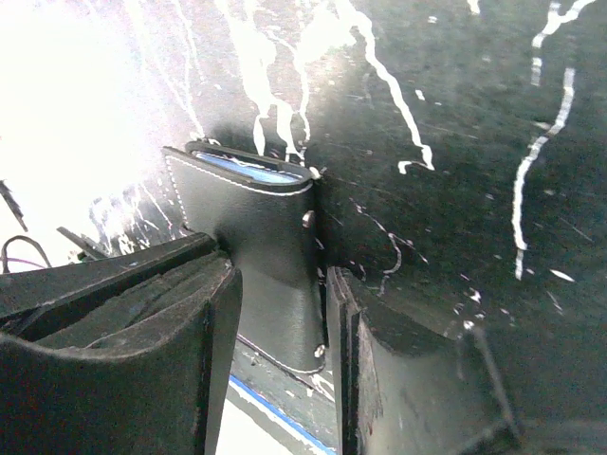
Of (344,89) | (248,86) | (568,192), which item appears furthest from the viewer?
(248,86)

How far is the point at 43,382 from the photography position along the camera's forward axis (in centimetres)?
3.9

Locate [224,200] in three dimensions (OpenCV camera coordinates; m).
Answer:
(-0.031, -0.012, 0.147)

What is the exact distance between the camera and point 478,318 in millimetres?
119

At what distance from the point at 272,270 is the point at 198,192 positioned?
0.044 m

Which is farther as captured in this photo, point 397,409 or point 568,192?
point 568,192

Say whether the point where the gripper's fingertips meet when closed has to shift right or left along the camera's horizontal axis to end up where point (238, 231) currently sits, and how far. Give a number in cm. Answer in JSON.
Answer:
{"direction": "left", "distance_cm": 1.9}

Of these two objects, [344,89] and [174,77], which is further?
[174,77]

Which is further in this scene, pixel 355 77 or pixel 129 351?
pixel 355 77

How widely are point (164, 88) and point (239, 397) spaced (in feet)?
0.874

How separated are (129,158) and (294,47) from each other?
0.507 ft

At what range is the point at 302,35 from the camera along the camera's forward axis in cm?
10.8

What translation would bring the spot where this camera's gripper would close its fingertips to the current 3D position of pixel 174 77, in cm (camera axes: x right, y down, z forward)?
(-4.6, -8.1, 0.7)

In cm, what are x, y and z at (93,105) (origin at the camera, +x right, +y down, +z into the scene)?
(-12.5, -7.5, 22.0)

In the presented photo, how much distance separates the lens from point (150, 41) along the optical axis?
154 millimetres

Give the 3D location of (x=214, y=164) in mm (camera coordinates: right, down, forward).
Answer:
(-34, -26, 143)

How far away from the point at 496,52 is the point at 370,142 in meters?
0.040

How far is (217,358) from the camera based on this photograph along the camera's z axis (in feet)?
0.352

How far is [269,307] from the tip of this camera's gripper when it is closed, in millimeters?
29

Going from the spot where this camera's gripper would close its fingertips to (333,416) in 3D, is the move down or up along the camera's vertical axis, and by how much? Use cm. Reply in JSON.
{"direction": "down", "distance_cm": 9.9}

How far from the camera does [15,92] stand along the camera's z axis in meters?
0.301

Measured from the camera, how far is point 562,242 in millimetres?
91

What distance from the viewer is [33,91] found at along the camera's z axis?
0.899ft

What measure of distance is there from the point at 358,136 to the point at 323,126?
0.042ft

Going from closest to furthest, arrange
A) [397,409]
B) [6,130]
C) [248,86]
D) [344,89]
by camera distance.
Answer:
[397,409]
[344,89]
[248,86]
[6,130]

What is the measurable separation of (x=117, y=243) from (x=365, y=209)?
281mm

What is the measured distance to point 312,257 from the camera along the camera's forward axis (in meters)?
0.148
